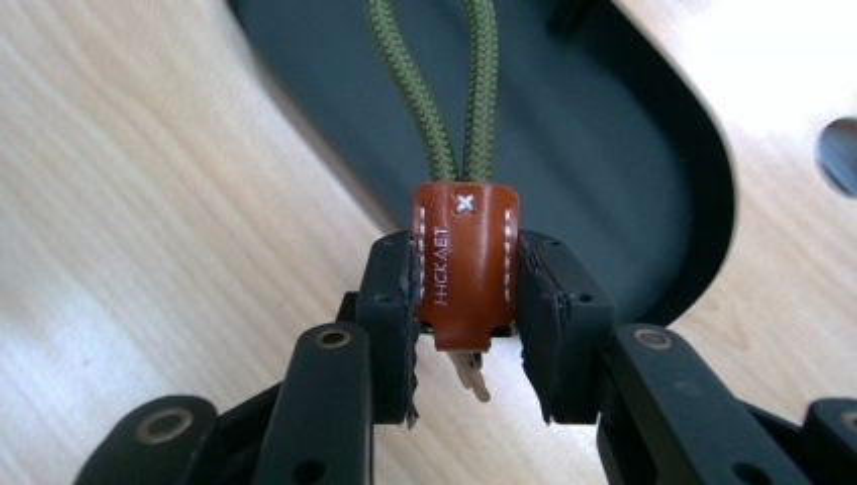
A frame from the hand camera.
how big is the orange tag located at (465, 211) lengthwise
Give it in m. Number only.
0.036
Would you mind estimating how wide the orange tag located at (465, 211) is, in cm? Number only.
2.1
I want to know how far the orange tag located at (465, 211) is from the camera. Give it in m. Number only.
0.092
